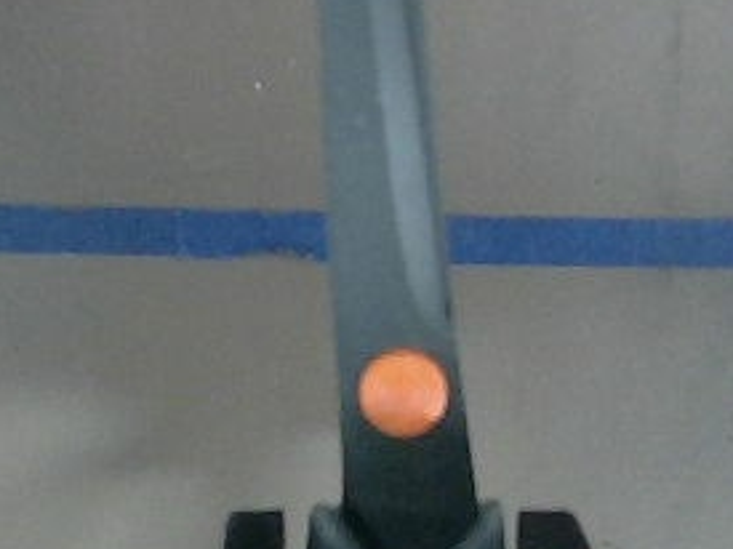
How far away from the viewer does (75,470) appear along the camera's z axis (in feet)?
0.828

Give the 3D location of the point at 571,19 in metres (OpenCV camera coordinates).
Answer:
(0.039, -0.049, 0.242)

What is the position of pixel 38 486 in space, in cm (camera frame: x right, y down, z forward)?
(-6.7, 4.3, 25.2)

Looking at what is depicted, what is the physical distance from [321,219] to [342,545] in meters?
0.112

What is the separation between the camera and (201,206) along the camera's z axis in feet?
0.801

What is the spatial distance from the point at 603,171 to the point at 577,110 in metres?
0.013

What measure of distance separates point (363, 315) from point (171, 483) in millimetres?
124

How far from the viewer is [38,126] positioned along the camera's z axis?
240 millimetres

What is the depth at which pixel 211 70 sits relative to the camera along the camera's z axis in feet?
0.786

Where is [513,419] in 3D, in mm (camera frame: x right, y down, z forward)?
(30, 30, 255)

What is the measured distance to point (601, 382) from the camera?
0.255 metres

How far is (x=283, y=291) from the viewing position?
0.248 meters

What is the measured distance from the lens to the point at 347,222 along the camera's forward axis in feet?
0.463

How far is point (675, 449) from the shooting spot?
258 mm

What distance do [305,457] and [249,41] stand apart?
84 mm

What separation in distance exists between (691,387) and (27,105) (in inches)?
5.66

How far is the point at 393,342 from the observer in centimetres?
14.2
